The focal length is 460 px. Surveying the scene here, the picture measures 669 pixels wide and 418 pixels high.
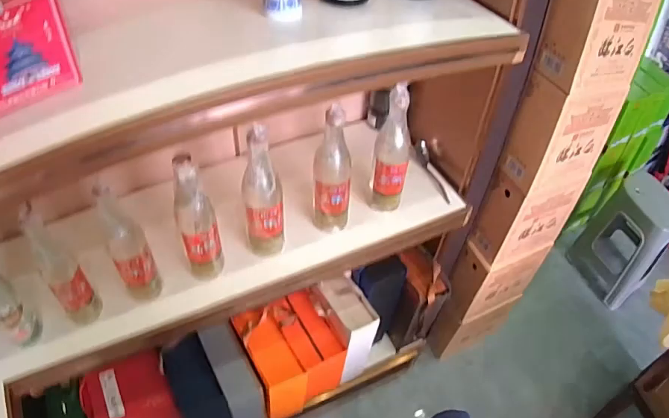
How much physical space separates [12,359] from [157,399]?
0.377 m

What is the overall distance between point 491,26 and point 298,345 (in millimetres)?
786

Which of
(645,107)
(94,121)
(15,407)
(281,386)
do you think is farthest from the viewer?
(645,107)

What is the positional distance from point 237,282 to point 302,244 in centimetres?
14.2

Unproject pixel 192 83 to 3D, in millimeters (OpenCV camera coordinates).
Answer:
(-157, -146, 493)

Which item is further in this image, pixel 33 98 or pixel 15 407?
pixel 15 407

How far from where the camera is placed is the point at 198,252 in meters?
0.728

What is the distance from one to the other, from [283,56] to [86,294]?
0.496 metres

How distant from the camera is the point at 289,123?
105.7 cm

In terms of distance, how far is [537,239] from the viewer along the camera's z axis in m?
1.134

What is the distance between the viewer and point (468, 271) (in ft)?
3.976

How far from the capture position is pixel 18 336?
0.634 m

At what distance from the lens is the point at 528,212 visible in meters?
1.012

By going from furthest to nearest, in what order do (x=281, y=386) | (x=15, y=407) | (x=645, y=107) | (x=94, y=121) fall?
(x=645, y=107) > (x=281, y=386) > (x=15, y=407) > (x=94, y=121)

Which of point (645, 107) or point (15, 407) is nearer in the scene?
point (15, 407)

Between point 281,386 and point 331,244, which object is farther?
point 281,386

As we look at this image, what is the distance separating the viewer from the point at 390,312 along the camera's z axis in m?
1.108

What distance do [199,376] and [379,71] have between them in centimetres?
79.9

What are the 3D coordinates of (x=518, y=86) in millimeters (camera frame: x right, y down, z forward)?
(357, -240, 810)

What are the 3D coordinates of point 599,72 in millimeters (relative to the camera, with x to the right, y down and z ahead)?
(511, -272, 744)

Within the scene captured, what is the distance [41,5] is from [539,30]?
2.540 ft

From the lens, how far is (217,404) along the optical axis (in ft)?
3.386

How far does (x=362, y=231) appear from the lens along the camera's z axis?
88.4 cm
